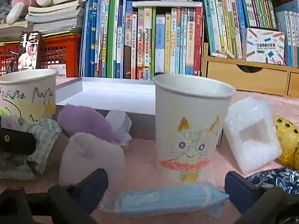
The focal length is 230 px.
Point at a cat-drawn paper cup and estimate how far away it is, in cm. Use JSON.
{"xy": [189, 131], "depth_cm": 18.4}
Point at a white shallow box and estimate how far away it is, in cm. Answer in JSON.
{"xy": [107, 97], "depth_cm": 45.6}
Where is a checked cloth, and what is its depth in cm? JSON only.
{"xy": [43, 143], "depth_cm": 16.8}
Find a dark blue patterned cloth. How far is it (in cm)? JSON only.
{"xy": [282, 180], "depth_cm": 16.2}
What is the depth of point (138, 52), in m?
0.654
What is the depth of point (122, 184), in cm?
19.6
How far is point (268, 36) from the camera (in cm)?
56.8
